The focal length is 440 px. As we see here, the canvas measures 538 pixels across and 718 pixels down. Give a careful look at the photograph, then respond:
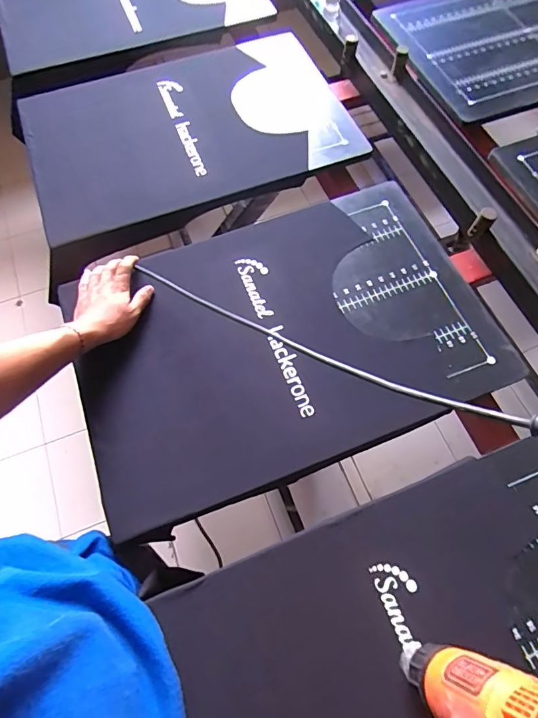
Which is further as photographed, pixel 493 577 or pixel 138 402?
pixel 138 402

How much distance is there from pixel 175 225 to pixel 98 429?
398 millimetres

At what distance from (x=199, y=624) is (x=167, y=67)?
102.6 centimetres

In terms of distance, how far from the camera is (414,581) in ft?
1.711

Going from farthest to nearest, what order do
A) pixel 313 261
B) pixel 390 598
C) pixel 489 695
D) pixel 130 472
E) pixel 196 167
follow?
pixel 196 167 → pixel 313 261 → pixel 130 472 → pixel 390 598 → pixel 489 695

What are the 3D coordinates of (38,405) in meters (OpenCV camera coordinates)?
(-0.790, 0.159, 1.518)

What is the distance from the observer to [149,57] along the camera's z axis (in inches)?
39.76

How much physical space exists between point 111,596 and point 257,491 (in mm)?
227

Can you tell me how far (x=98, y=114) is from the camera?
3.122 feet

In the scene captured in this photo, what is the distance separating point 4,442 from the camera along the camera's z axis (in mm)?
1541

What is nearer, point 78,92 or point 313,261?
point 313,261

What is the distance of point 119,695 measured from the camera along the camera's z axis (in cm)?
33.8

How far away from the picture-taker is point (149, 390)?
61.9cm

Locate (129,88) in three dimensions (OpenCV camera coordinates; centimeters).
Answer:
(-30.3, -58.6, 93.6)

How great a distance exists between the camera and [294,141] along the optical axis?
2.710 feet

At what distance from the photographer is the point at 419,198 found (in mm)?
1959

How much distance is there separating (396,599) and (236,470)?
0.786 feet

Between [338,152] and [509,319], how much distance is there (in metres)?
1.186

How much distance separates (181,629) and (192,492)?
14.7cm

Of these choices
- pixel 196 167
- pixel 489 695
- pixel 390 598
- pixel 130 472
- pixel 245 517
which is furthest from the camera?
pixel 245 517

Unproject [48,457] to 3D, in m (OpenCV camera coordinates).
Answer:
(-0.773, 0.343, 1.554)

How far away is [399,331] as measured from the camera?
2.133 ft

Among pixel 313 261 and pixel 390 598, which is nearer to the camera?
pixel 390 598
